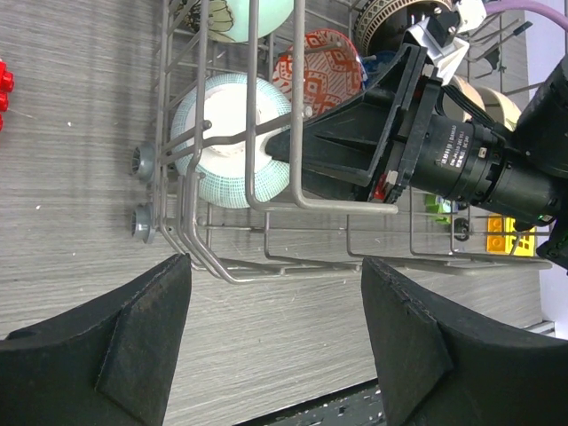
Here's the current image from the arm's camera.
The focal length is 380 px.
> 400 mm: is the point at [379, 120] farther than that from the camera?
no
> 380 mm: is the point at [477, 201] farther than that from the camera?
no
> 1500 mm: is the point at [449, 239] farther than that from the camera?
no
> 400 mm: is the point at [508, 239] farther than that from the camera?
yes
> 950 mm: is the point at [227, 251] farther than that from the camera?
no
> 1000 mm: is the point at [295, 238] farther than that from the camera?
no
